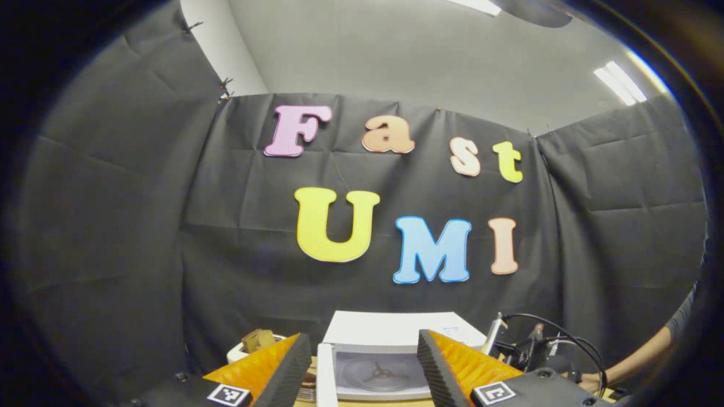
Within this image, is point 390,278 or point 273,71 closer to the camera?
point 390,278

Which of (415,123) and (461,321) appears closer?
(461,321)

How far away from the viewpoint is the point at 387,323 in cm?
60.7

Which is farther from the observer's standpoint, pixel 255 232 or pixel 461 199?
pixel 461 199

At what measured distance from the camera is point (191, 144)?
84.1 centimetres

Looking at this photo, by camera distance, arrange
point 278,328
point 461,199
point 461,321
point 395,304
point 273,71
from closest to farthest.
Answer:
point 461,321
point 278,328
point 395,304
point 461,199
point 273,71

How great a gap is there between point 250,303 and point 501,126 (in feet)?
6.143

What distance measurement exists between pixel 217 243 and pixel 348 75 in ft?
8.527

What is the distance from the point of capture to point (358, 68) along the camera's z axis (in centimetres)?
234.0

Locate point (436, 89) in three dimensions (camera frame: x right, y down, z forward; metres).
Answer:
(0.885, -1.612, 2.433)

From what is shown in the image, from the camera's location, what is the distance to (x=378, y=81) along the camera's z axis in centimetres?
249.2

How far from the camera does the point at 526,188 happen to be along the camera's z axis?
1179mm

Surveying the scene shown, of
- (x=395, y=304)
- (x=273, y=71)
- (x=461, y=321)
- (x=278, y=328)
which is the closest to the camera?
(x=461, y=321)

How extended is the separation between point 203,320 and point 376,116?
1.426 m

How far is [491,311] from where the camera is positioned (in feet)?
2.940

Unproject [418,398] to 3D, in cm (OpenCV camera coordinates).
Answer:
(17.1, 65.4, 44.3)

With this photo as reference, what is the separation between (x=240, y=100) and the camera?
1.126m

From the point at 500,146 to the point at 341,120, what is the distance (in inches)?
39.04

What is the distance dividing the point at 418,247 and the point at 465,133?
2.823 feet

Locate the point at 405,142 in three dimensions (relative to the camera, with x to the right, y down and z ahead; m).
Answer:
(0.220, -0.363, 1.161)

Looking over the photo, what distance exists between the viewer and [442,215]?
3.436ft

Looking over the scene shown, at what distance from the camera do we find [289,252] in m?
0.873

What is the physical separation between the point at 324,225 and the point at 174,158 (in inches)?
29.64
